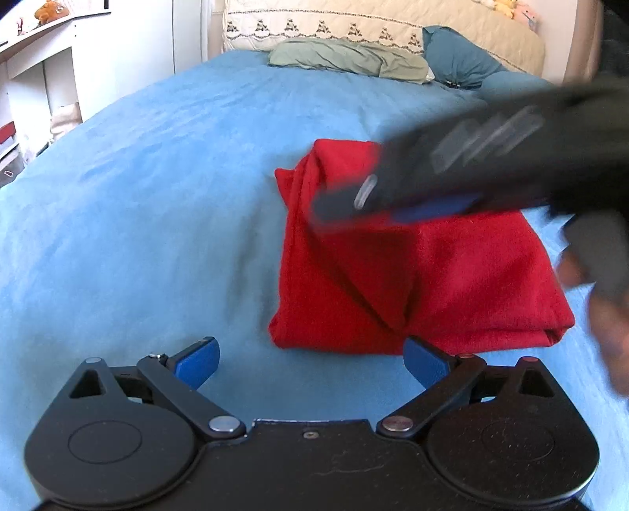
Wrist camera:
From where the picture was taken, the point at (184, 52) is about 1.029 m away.
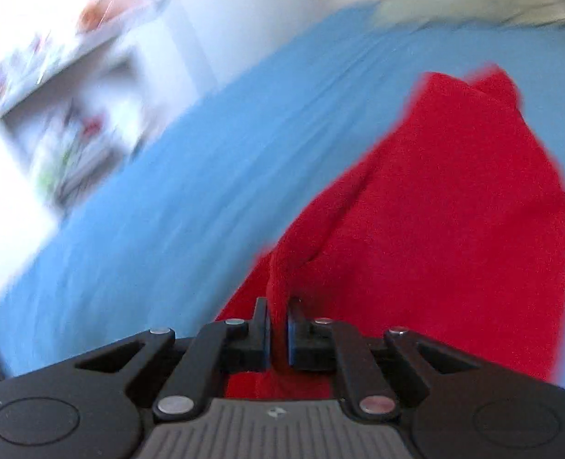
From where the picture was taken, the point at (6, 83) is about 0.675 m away.
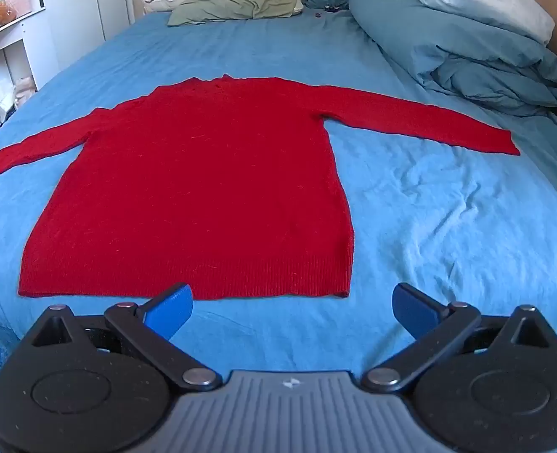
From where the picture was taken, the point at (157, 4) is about 1.425 m away.
